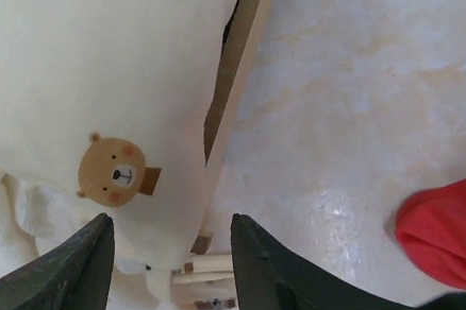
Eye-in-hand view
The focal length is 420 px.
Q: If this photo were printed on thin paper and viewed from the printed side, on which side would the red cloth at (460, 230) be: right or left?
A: right
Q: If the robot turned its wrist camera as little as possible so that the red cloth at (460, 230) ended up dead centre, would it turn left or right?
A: right
